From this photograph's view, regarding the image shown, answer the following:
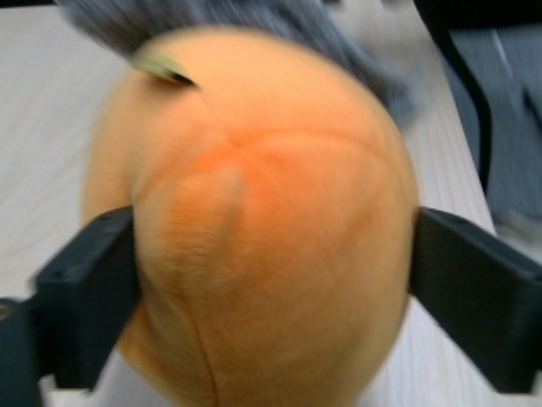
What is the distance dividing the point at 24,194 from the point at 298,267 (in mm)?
222

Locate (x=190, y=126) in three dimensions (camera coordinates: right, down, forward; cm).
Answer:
(-1.7, -1.6, 7.4)

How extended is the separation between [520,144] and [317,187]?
4.202ft

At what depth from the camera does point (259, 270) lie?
2.73 inches

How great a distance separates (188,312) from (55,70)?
13.30 inches

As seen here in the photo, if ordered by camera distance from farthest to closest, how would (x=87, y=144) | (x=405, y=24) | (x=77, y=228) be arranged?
1. (x=405, y=24)
2. (x=87, y=144)
3. (x=77, y=228)

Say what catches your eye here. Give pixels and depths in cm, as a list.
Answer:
- orange plush ball [258, 223]: 6.9 cm

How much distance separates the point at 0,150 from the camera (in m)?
0.252

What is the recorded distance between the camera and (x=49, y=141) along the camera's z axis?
0.834ft

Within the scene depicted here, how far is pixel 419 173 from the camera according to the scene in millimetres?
214

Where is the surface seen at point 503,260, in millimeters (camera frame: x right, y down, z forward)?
(41, 10, 67)

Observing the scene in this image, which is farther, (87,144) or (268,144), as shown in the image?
(87,144)

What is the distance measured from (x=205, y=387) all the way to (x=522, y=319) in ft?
0.202

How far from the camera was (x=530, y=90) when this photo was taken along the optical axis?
4.161 feet

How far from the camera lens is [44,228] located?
20.4 cm

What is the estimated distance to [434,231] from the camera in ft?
0.270

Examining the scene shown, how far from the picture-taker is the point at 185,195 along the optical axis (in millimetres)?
69

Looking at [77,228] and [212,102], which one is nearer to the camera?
[212,102]
